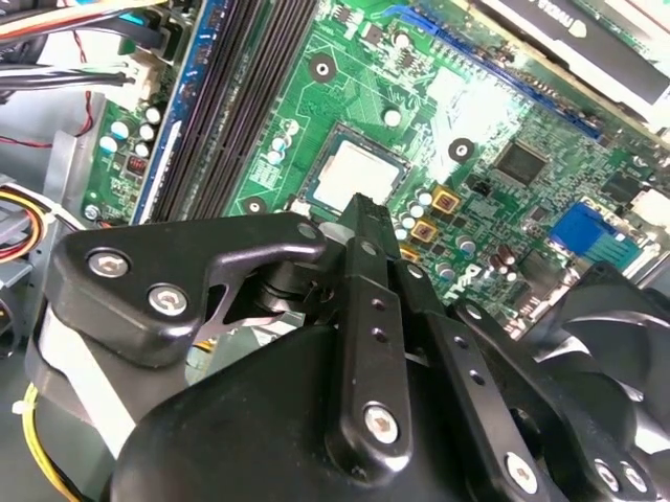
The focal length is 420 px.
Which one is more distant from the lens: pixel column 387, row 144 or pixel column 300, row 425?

Pixel column 387, row 144 lies farther out.

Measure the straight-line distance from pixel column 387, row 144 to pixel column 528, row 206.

Approximately 8.0cm.

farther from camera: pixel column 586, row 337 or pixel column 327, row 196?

Pixel column 327, row 196 is farther.

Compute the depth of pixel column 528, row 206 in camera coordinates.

About 21.1cm from the camera.

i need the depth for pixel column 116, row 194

It's 21.1cm away.

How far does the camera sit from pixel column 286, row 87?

Its depth is about 18.5cm.

